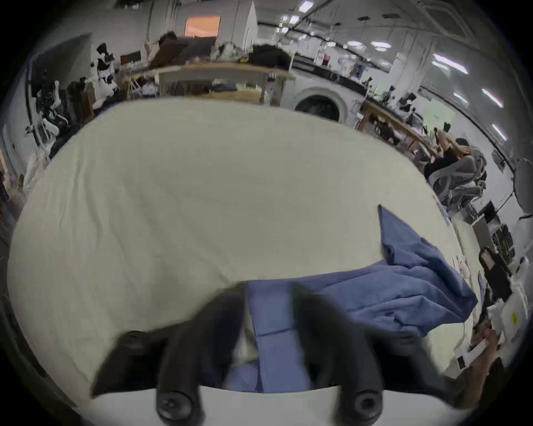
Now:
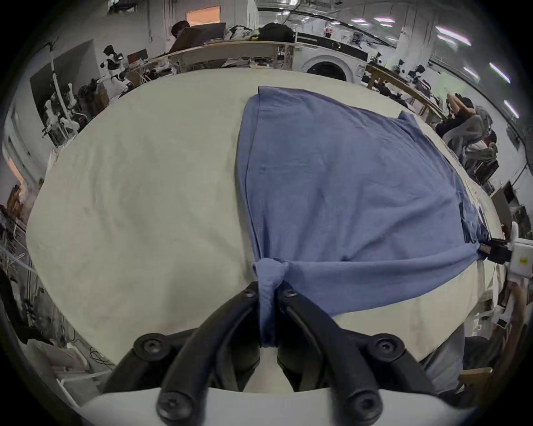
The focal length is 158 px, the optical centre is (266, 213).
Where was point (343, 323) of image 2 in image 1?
out of view
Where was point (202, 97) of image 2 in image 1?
[146, 196]
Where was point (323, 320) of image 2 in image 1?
on the gripper
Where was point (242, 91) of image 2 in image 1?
[201, 186]
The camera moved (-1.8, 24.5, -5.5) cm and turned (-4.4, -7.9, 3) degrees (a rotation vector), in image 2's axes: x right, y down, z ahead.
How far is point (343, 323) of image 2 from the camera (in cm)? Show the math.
Same point in image 1: out of view, so can't triangulate
Estimated depth ≈ 13.8 cm
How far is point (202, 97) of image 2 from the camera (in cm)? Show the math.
Same point in image 1: (146, 196)
Lens distortion: too large to triangulate
Estimated depth ≈ 29.5 cm
